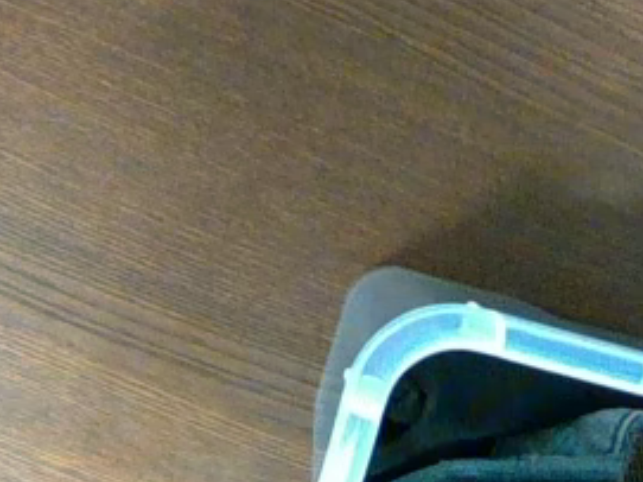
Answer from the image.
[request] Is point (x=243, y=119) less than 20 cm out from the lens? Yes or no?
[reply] no
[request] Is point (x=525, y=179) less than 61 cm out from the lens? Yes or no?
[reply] yes
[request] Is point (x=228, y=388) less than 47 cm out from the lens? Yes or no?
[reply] yes
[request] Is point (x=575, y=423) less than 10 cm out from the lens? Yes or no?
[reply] no
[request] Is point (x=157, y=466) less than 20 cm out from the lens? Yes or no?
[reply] no
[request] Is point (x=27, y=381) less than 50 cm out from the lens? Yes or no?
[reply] yes
